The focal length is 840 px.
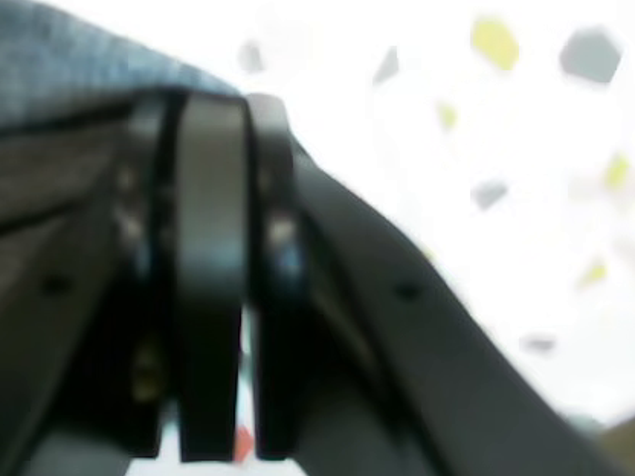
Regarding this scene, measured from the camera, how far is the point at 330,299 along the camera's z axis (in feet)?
0.280

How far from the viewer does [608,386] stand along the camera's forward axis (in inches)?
8.04

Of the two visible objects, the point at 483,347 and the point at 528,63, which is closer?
the point at 483,347

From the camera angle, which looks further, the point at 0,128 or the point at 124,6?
the point at 124,6

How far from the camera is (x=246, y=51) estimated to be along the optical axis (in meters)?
0.185

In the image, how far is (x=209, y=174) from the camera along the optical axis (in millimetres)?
96

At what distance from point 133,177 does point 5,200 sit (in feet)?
0.187

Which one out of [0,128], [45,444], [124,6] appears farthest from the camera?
[124,6]

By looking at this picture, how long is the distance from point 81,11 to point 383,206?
3.17 inches

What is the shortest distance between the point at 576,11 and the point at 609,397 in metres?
0.090

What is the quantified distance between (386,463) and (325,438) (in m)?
0.017

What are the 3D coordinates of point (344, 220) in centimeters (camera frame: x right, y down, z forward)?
(0.3, -0.2, 9.3)

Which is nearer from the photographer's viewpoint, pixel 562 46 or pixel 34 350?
pixel 34 350

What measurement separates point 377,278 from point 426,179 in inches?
4.51

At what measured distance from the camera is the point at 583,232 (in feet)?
0.672

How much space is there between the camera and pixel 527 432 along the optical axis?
2.71 inches

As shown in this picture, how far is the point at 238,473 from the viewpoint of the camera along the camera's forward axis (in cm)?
18.9

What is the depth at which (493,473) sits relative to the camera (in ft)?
0.210

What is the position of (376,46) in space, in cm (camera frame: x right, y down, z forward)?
(1.3, -4.3, 19.1)

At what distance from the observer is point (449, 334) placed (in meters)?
0.079

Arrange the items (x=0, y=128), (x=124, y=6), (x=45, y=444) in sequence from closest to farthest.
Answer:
(x=45, y=444) < (x=0, y=128) < (x=124, y=6)

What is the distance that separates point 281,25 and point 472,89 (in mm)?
47

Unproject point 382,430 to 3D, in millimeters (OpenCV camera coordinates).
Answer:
(5, 17, 75)
